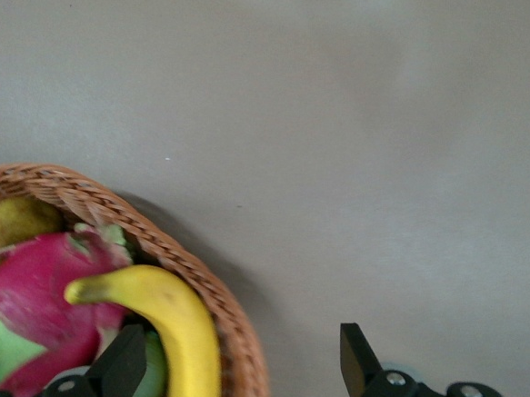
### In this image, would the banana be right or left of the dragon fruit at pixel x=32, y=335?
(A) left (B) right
(B)

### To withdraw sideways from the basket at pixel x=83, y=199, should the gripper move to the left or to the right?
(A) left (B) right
(B)

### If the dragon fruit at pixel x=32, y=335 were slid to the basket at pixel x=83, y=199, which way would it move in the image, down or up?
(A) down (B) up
(B)

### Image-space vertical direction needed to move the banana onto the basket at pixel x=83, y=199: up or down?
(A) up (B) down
(A)

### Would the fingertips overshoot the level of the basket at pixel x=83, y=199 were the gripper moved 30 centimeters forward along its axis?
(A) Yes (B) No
(A)

